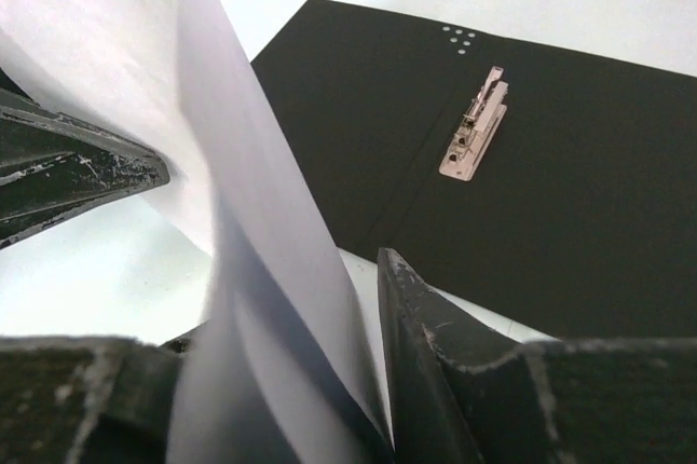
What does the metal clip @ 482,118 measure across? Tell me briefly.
Width-wise, the metal clip @ 482,118 comes in at 0.033m.

